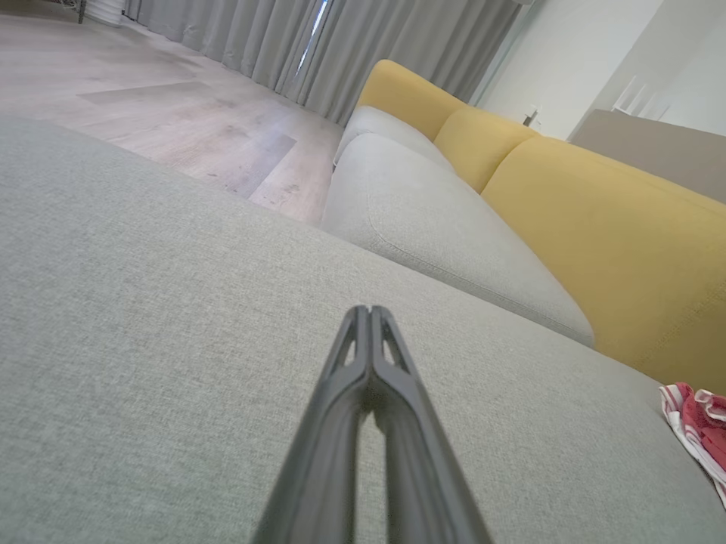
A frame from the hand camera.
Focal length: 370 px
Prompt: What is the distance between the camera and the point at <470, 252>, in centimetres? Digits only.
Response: 68.9

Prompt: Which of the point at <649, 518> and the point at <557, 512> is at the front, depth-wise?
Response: point at <557, 512>

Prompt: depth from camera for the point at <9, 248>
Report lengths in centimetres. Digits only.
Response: 19.8

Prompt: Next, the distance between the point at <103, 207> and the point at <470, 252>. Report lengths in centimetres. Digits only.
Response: 57.3

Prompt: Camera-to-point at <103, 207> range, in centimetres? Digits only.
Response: 26.8

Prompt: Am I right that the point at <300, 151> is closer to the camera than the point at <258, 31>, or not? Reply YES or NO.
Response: YES

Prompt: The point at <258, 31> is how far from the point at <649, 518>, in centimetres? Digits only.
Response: 380.0

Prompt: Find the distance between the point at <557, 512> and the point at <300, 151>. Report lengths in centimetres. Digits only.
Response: 208.9

